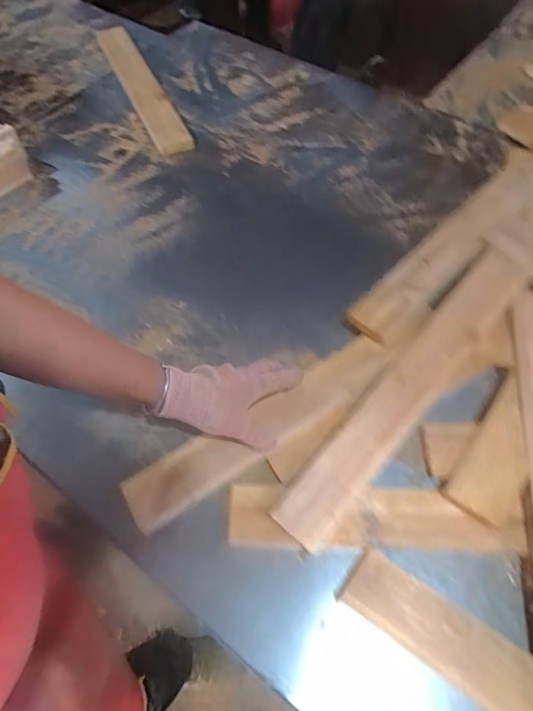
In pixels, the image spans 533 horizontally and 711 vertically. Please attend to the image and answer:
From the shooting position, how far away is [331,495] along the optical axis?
0.533 m

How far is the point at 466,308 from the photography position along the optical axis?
2.131 ft

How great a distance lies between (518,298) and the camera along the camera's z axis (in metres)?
0.647

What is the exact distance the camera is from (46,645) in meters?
0.544

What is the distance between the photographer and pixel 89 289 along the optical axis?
0.771 m

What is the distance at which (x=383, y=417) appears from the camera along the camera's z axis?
0.574 meters

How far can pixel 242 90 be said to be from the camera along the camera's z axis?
41.84 inches

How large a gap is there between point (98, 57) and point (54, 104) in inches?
7.80

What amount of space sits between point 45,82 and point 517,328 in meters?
1.189

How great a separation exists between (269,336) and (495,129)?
66.5cm

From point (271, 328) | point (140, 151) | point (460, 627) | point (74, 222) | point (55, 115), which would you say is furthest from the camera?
point (55, 115)

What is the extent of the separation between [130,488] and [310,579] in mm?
242

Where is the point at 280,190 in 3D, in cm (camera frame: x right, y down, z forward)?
(2.5, -30.7, 86.0)

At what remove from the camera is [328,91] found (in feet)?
3.442

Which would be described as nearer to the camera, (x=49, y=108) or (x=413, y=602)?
(x=413, y=602)

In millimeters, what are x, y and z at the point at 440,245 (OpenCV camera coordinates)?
(271, -170, 718)

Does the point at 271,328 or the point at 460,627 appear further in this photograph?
the point at 271,328

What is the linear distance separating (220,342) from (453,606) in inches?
17.84

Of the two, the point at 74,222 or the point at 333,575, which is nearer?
the point at 333,575

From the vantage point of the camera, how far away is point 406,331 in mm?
661

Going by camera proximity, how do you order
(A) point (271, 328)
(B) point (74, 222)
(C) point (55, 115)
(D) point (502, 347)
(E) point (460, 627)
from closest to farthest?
(E) point (460, 627), (D) point (502, 347), (A) point (271, 328), (B) point (74, 222), (C) point (55, 115)

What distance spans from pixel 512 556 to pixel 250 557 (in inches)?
11.93

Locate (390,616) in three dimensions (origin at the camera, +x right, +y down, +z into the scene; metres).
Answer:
(0.135, 0.285, 0.504)
